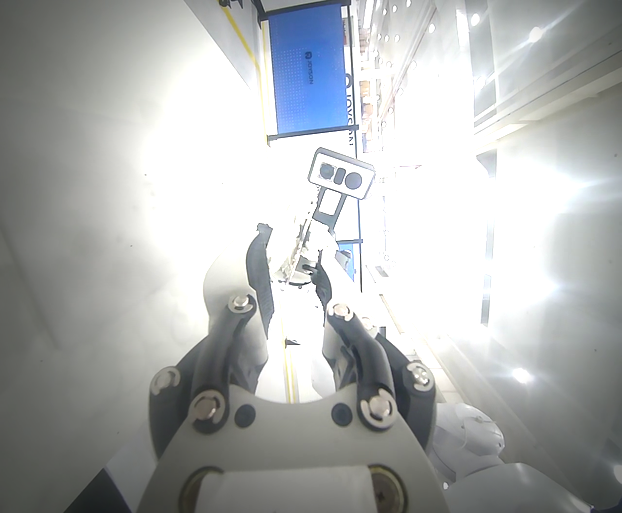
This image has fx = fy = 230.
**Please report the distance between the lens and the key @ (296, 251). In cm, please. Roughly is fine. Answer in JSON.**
{"answer_cm": 13}

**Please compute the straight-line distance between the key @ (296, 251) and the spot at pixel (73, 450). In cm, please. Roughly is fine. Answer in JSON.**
{"answer_cm": 28}

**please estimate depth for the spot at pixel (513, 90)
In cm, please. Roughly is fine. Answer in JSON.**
{"answer_cm": 332}

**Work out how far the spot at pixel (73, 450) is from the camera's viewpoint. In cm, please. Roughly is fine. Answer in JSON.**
{"answer_cm": 19}

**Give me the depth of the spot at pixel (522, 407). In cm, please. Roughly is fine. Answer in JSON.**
{"answer_cm": 367}

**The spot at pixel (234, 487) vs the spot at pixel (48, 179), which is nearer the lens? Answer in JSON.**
{"answer": "spot at pixel (234, 487)"}

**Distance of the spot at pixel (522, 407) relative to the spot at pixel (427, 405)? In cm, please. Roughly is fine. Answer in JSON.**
{"answer_cm": 581}

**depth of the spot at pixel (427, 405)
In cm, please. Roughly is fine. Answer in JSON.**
{"answer_cm": 6}

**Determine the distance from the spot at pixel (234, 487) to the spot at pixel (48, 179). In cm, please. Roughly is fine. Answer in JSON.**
{"answer_cm": 26}

